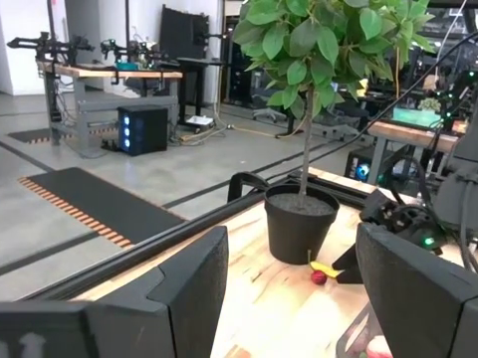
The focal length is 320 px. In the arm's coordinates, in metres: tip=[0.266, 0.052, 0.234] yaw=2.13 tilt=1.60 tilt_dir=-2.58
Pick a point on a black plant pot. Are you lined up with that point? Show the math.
Black plant pot: pixel (299, 229)
Where the gripper would land if lowered vertically: below the picture
Error right in the picture ≈ 0.072 m
Error up in the picture ≈ 0.343 m
Picture right, in the arm's axes = (cos(yaw), sin(yaw)) = (cos(2.13), sin(2.13)) = (-0.531, 0.848)
Picture up, in the arm's axes = (-sin(yaw), cos(yaw)) = (-0.848, -0.531)
Move = error right * picture right + error up * picture up = 0.072 * (-0.531, 0.848) + 0.343 * (-0.848, -0.531) = (-0.329, -0.121) m
Goal = tip + move = (0.266, 0.052) + (-0.329, -0.121) = (-0.063, -0.069) m
Distance to move = sqrt((-0.329)^2 + (-0.121)^2) = 0.351 m
Lined up (within 0.02 m)? 0.351 >= 0.02, so no
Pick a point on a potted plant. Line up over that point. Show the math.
Potted plant: pixel (319, 41)
Where the gripper would land if lowered vertically: below the picture
Error right in the picture ≈ 0.035 m
Error up in the picture ≈ 0.279 m
Picture right, in the arm's axes = (cos(yaw), sin(yaw)) = (cos(2.13), sin(2.13)) = (-0.531, 0.848)
Picture up, in the arm's axes = (-sin(yaw), cos(yaw)) = (-0.848, -0.531)
Move = error right * picture right + error up * picture up = 0.035 * (-0.531, 0.848) + 0.279 * (-0.848, -0.531) = (-0.255, -0.118) m
Goal = tip + move = (0.266, 0.052) + (-0.255, -0.118) = (0.011, -0.066) m
Distance to move = sqrt((-0.255)^2 + (-0.118)^2) = 0.281 m
Already lined up (within 0.02 m)? 0.281 >= 0.02, so no
